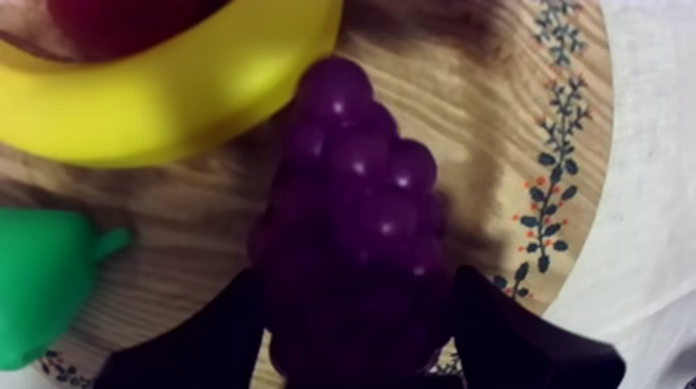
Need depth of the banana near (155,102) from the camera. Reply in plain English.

That's 94 mm.

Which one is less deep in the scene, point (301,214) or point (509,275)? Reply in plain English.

Point (301,214) is closest.

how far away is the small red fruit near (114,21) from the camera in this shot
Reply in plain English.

I'd say 113 mm.

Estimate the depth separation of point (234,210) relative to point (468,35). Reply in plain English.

22 mm, approximately.

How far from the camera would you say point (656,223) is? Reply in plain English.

About 166 mm from the camera.

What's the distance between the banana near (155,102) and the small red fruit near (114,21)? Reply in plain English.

Close to 52 mm.

